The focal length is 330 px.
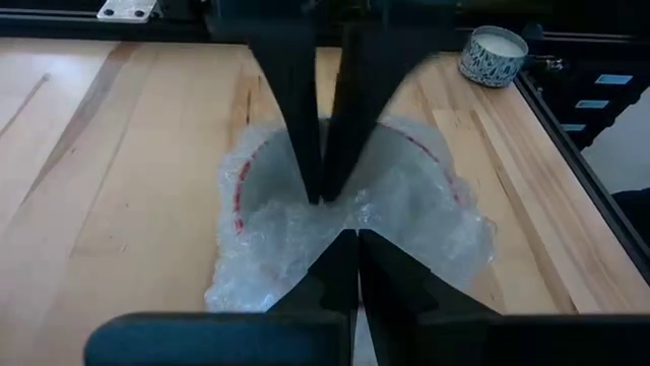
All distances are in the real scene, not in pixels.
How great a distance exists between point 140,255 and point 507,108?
1.127 feet

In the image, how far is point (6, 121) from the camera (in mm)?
266

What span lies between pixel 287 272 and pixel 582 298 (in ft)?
0.68

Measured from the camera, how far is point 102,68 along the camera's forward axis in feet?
1.04

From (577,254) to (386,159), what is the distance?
189 millimetres

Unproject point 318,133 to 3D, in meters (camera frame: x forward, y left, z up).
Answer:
(0.127, 0.004, 0.021)

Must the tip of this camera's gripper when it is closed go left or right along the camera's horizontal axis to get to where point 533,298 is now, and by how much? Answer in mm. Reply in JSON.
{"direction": "right", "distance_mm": 124}

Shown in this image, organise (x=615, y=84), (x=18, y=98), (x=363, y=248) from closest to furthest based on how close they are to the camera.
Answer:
(x=363, y=248) < (x=18, y=98) < (x=615, y=84)

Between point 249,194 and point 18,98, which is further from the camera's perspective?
point 18,98

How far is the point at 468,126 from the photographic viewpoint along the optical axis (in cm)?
30.5

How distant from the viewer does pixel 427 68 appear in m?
0.36

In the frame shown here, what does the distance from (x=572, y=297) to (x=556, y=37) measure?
321 millimetres

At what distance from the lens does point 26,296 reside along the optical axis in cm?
19.0

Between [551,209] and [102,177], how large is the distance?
0.34 metres

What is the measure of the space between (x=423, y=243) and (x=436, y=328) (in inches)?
3.20

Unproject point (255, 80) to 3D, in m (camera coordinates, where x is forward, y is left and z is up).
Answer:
(0.321, 0.071, 0.104)

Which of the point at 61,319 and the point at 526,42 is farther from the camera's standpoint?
the point at 526,42

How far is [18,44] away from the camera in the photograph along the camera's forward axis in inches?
12.93

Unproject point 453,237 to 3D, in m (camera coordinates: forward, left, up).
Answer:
(0.127, -0.049, -0.019)

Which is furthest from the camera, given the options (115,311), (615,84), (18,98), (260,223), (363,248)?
(615,84)

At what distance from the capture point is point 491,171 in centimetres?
27.4

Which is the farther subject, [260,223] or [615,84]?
[615,84]

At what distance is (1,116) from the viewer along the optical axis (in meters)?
0.27

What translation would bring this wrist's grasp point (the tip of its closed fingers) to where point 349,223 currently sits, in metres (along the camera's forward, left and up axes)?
(0.024, 0.001, 0.004)

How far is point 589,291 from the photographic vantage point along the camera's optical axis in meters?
0.22

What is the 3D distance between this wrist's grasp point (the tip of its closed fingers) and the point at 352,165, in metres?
0.04

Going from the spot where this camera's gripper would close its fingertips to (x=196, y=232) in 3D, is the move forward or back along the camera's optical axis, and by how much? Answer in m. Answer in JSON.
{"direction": "forward", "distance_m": 0.112}
